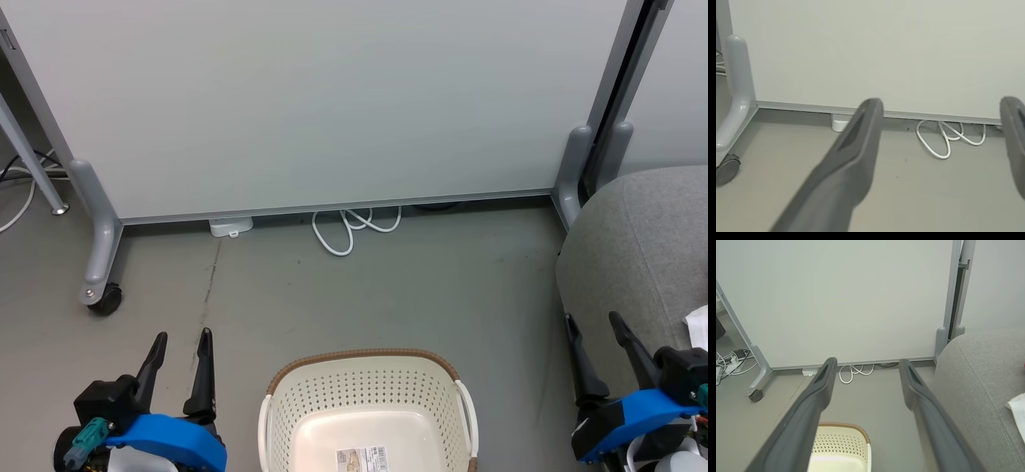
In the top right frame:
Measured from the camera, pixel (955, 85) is 74.8 centimeters away.
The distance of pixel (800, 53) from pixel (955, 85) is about 35.9 centimeters.
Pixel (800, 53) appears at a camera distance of 74.1 centimeters.
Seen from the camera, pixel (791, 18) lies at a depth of 69.4 centimeters.
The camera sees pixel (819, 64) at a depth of 75.3 centimeters.
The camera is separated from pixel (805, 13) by 68.3 centimeters.
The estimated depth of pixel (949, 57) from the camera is 70.3 centimeters.
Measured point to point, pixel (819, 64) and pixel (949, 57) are 29.4 centimeters apart.
